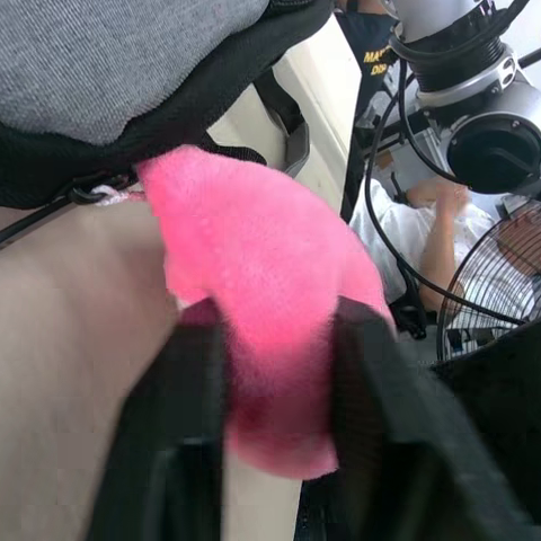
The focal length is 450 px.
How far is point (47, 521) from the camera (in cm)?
9.4
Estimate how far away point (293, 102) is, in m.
0.29
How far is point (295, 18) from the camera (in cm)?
14.7
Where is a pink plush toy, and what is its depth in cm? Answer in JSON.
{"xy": [254, 242], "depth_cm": 8.5}
